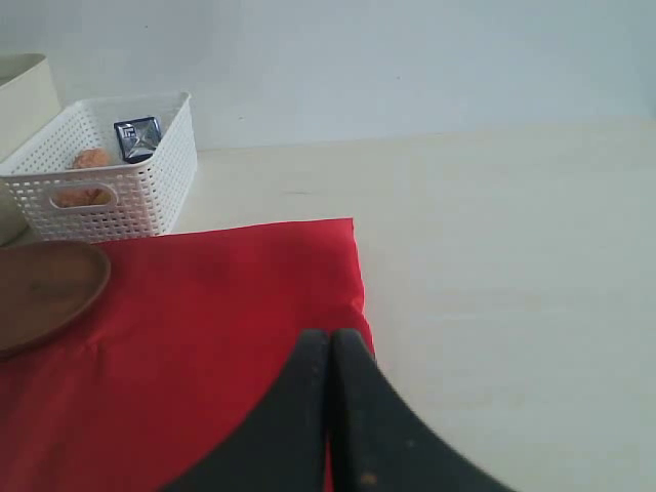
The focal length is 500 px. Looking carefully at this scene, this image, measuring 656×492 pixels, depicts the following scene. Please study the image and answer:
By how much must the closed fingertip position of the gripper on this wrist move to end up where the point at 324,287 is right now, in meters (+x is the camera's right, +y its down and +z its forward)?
(-0.003, 0.015, 0.274)

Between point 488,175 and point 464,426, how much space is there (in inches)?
13.09

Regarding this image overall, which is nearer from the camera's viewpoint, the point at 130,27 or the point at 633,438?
the point at 633,438

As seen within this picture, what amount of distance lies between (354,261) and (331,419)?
31.3 cm

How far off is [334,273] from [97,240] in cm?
24.7

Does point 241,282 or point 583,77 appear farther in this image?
point 583,77

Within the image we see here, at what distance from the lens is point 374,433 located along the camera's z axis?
7.5cm

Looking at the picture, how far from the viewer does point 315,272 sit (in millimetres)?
409

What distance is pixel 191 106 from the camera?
2.158 feet

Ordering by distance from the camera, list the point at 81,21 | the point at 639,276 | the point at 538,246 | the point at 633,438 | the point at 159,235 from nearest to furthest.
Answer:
the point at 633,438
the point at 639,276
the point at 538,246
the point at 159,235
the point at 81,21

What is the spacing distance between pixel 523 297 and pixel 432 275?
2.87 inches

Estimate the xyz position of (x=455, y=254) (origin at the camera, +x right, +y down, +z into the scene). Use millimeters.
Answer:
(115, 26, 450)

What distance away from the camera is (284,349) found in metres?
0.36

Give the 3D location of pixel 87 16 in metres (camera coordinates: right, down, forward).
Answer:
(-0.280, -0.245, 0.600)

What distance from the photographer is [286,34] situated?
1.996ft

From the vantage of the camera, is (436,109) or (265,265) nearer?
(265,265)

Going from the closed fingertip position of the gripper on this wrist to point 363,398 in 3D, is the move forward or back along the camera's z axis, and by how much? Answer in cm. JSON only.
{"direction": "back", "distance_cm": 3.5}

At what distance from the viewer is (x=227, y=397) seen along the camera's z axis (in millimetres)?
330

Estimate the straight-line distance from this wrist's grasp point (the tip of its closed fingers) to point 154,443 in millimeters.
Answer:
235

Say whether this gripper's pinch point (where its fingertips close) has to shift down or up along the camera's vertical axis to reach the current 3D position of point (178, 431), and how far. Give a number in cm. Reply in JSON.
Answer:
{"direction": "down", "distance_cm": 9.2}

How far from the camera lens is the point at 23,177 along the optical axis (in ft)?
1.47

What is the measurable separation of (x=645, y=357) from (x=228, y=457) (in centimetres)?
35.9

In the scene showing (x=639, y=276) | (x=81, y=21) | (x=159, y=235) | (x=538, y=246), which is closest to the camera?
(x=639, y=276)

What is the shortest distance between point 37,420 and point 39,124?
1.203ft

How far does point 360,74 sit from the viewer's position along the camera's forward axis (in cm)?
63.5

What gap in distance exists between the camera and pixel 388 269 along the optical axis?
440 millimetres

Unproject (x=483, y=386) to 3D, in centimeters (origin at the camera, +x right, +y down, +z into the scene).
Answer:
(10.2, 10.5, 32.9)
